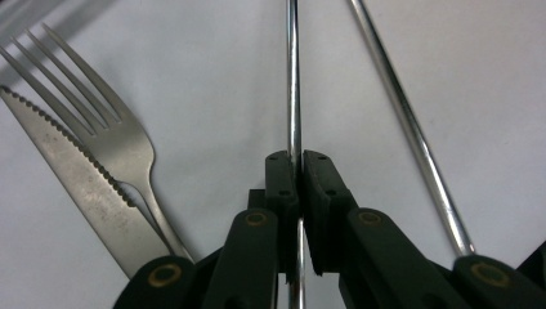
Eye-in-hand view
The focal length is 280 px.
The point at (452, 27) appears at a camera distance of 0.13 meters.
The range from the camera to the steel fork near (110, 129) is 0.12 meters.
Comparing the point at (508, 222) with the point at (133, 133), the nearer to the camera is the point at (133, 133).
The image puts the point at (420, 166) at a depth of 0.14 meters.
